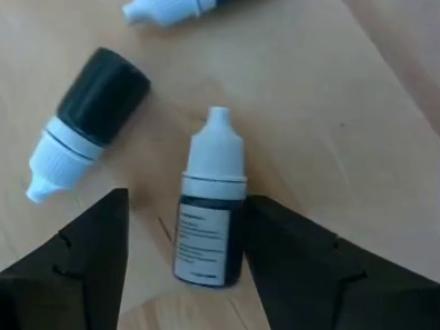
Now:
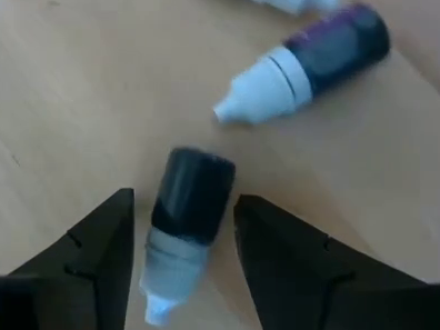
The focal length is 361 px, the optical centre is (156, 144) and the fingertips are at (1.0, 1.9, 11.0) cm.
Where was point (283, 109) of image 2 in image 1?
[189, 11]
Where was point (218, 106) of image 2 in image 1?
[128, 4]
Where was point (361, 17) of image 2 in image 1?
out of view
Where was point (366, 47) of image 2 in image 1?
out of view
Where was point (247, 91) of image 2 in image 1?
out of view
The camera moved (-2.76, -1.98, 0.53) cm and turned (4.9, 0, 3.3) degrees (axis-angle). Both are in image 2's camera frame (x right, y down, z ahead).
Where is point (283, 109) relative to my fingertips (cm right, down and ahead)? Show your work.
Match in image 1: (189, 11)
Lens distortion: small
Without the rotation = (189, 11) rotated by (-4.9, 0, -3.3) degrees = (181, 43)
Disparity in x = 181 - 283 = -102 px
Pixels from centre = 181 - 156 = 25 px
Depth = (focal length * move right - pixels from centre * move ahead) / disparity = (361 * (-2.76) - 25 * 0.53) / (-102) = (-996.36 - 13.25) / (-102) = -1009.61 / (-102) = 9.9 cm
Right of the camera = (x - centre x) * depth / focal length = (283 - 156) * 9.9 / 361 = 3.5 cm
Down from the camera = (y - centre y) * depth / focal length = (109 - 144) * 9.9 / 361 = -1.0 cm
From the fingertips = (right, down, depth) - fingertips = (3.5, -1.0, 9.9) - (1.0, 1.9, 11.0) = (2.5, -2.9, -1.1) cm
Is that point where the fingertips would close? no
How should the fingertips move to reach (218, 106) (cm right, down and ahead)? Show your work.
Match in image 1: (128, 4)
Lens distortion: small
Without the rotation = (128, 4) rotated by (-4.9, 0, -3.3) degrees = (122, 40)
Disparity in x = 122 - 218 = -96 px
Pixels from centre = 122 - 156 = -34 px
Depth = (focal length * move right - pixels from centre * move ahead) / disparity = (361 * (-2.76) - (-34) * 0.53) / (-96) = (-996.36 - (-18.02)) / (-96) = -978.34 / (-96) = 10.2 cm
Right of the camera = (x - centre x) * depth / focal length = (218 - 156) * 10.2 / 361 = 1.8 cm
Down from the camera = (y - centre y) * depth / focal length = (106 - 144) * 10.2 / 361 = -1.1 cm
From the fingertips = (right, down, depth) - fingertips = (1.8, -1.1, 10.2) - (1.0, 1.9, 11.0) = (0.8, -3.0, -0.8) cm
Is that point where the fingertips would close? no
